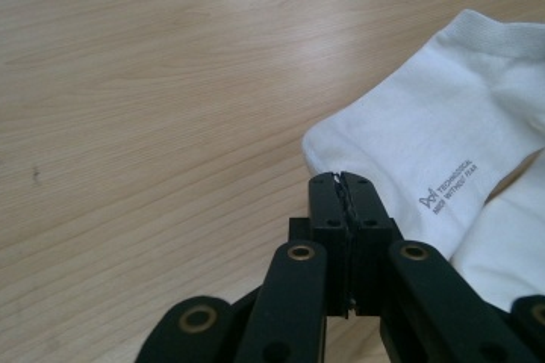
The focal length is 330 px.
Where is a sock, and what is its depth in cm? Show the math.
Position in the image: (476, 103)
Endpoints: (404, 65), (502, 176)
Apparent size = √((502 − 404)² + (176 − 65)²) = 148 px
Real size ≈ 7.3 cm
Depth = focal length × real size / apparent size = 330 × 7.3 / 148 = 16.3 cm
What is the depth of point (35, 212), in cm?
17.8
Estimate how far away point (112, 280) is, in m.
0.16
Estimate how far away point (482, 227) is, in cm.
17.5
